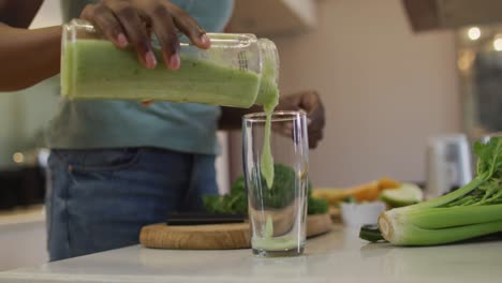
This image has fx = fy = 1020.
* **the drinking glass max extent (feet):** 0.5
* **the drinking glass physical width (feet):** 0.2
* **the drinking glass depth estimate (feet):** 3.6
